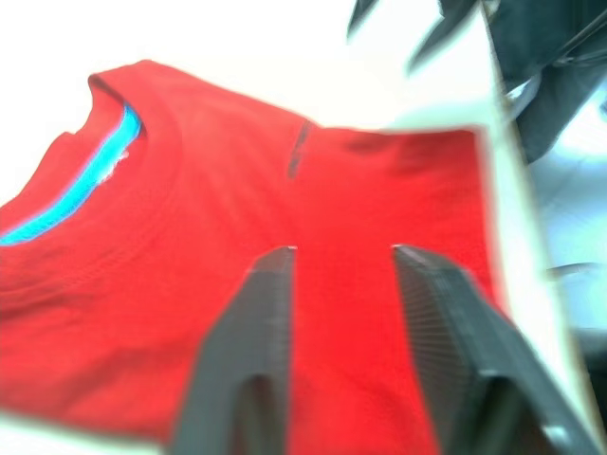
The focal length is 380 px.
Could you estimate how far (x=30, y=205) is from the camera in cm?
17.5

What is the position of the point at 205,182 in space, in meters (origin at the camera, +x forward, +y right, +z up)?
(0.196, -0.052, 0.023)

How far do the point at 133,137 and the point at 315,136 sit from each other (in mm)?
105

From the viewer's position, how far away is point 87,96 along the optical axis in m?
0.225

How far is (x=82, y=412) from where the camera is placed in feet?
0.417

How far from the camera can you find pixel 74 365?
0.134 meters

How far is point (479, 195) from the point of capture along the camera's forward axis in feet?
0.677

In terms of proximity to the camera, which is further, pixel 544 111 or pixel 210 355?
pixel 544 111

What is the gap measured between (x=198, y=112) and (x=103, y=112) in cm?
5.4

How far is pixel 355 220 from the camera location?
0.192 meters

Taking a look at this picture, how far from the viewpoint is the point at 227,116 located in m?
0.230

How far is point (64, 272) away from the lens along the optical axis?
15.6 centimetres

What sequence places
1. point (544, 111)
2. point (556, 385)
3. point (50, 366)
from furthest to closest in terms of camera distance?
point (544, 111), point (50, 366), point (556, 385)

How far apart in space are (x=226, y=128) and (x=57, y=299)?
0.127 m

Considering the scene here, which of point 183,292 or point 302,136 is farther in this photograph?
point 302,136

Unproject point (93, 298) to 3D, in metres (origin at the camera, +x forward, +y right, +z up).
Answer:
(0.151, -0.086, -0.029)

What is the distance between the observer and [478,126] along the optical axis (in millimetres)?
250

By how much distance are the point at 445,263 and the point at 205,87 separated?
0.701 ft

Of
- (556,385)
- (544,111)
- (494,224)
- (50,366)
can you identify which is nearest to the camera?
(556,385)

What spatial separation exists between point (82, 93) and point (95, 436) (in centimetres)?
19.5

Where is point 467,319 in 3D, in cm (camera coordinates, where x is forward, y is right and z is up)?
(6.3, 2.8, -1.6)

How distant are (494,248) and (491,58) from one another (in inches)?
7.90

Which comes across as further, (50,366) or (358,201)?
(358,201)
